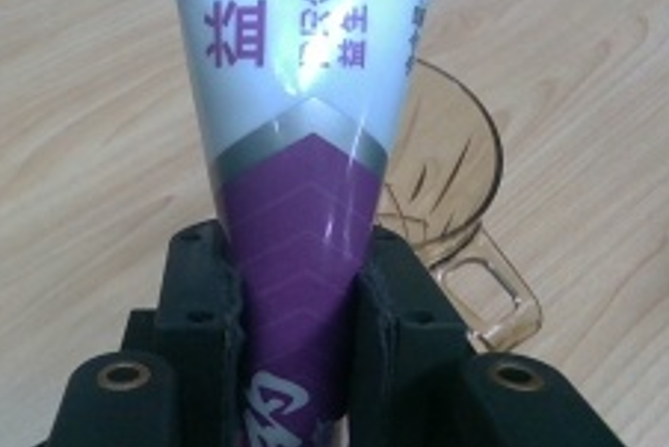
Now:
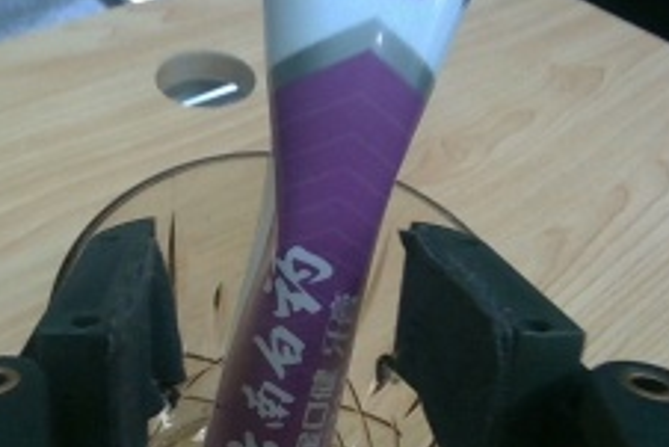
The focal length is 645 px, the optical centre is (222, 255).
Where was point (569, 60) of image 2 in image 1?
out of view
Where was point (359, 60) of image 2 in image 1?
moved
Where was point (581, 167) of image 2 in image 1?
[573, 27]
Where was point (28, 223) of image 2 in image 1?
[144, 99]
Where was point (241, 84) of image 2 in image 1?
out of view
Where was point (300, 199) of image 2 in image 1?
moved
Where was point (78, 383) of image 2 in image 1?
on the gripper
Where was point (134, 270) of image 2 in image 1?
on the gripper
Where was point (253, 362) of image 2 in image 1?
moved
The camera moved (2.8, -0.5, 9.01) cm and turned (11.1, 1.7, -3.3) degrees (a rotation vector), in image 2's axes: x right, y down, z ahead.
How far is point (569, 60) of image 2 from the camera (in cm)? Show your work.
Match in image 1: out of view, so can't triangulate
Depth by eye ≈ 34.8 cm
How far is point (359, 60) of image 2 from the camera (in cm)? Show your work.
Match in image 1: it moved, so can't triangulate
Depth by eye ≈ 8.2 cm
